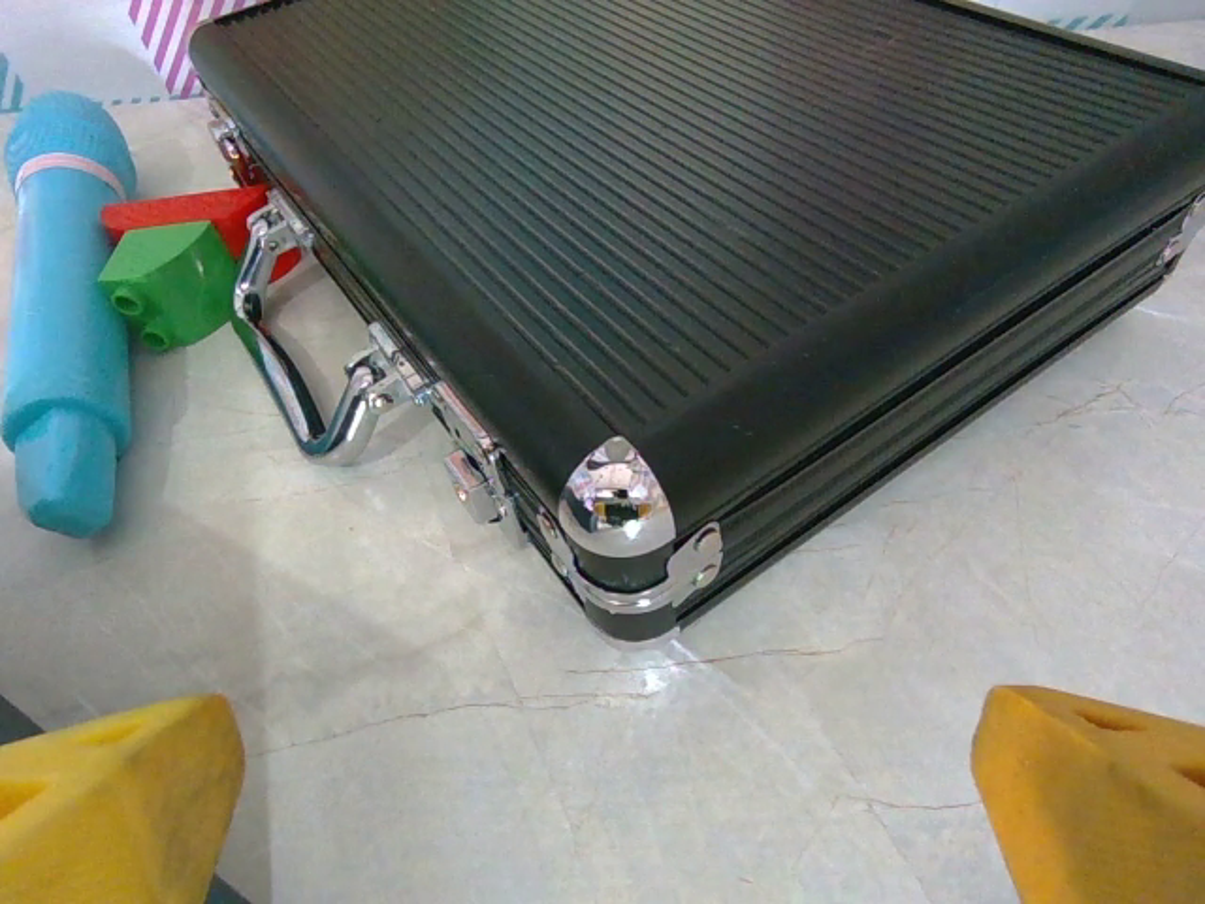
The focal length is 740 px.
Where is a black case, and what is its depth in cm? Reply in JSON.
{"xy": [714, 245], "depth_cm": 16.0}
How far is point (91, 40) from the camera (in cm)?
40.9
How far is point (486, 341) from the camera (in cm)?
15.0
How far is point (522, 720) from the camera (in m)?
0.167
